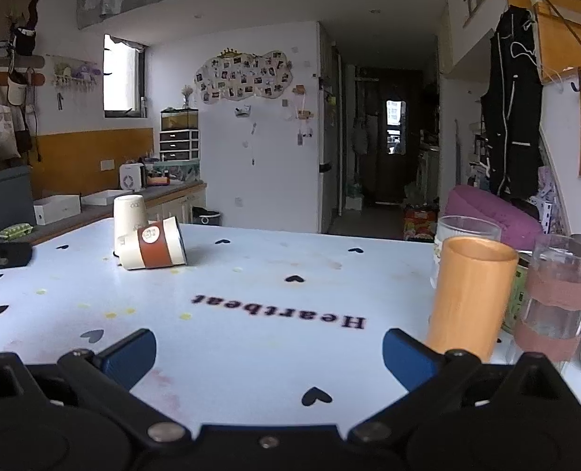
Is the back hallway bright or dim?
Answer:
The back hallway is dim compared with the rest of the room.
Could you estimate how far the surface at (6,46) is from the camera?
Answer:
1.42 m.
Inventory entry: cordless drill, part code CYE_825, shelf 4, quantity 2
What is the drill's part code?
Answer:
CYE_825
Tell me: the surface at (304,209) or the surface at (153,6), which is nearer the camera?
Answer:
The surface at (153,6).
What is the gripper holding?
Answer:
Nothing
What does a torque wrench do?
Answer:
It tightens a bolt or nut to a chosen torque.
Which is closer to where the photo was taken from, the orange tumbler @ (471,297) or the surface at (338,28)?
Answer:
The orange tumbler @ (471,297).
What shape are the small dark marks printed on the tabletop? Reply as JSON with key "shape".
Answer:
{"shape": "heart"}
